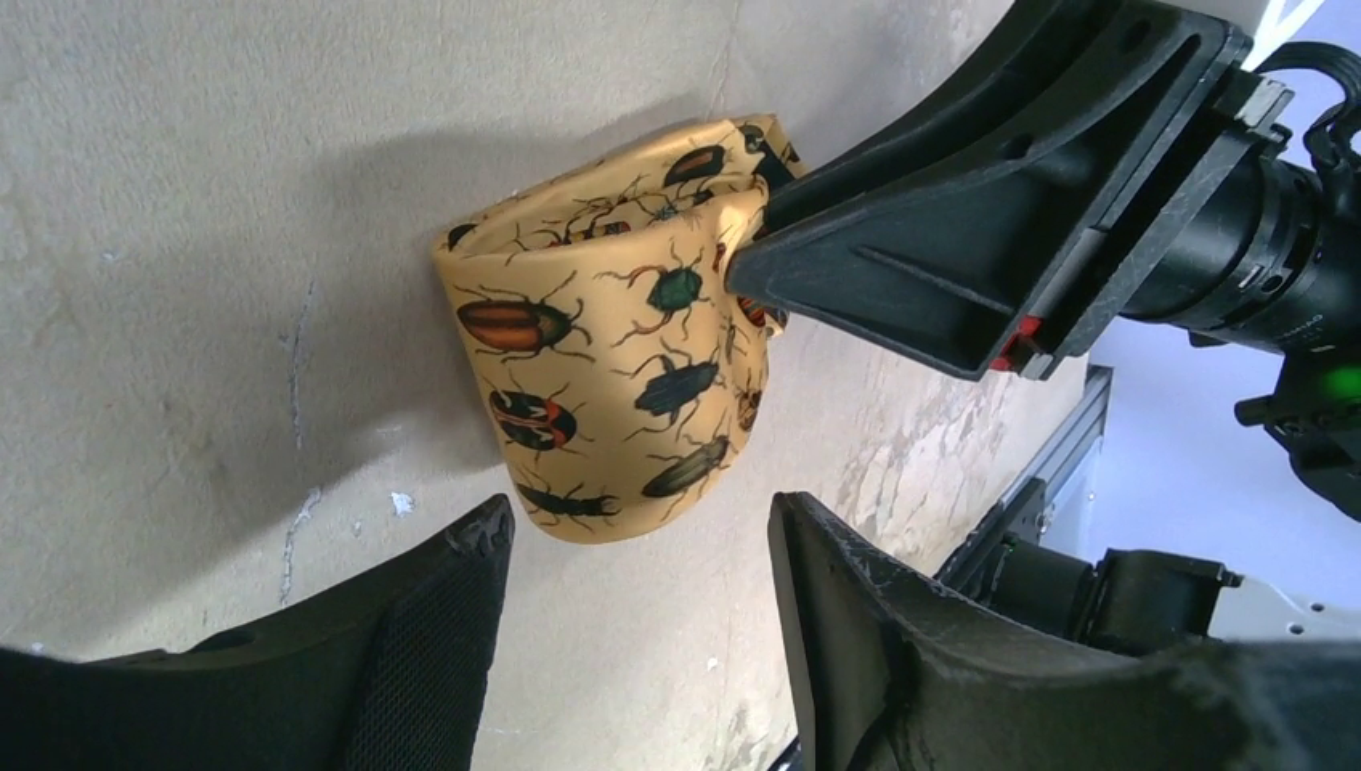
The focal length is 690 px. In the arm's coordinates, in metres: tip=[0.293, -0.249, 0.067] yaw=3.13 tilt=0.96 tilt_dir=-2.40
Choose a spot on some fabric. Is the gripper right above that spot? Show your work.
Fabric: pixel (612, 338)
Where the gripper would land: (618, 494)
Gap right in the picture ≈ -0.005 m
Gap up in the picture ≈ 0.037 m
Picture right, in the arm's axes = (cos(yaw), sin(yaw)) = (cos(3.13), sin(3.13)) = (-1.000, 0.012)
Picture up, in the arm's axes = (-sin(yaw), cos(yaw)) = (-0.012, -1.000)
Move = gap right × picture right + gap up × picture up = -0.005 × (-1.000, 0.012) + 0.037 × (-0.012, -1.000) = (0.005, -0.037) m
Target = tip + move = (0.293, -0.249) + (0.005, -0.037) = (0.298, -0.286) m
Distance to move = √(0.005² + (-0.037)²) = 0.037 m
Lined up (within 0.02 m)? 0.037 ≥ 0.02, so no
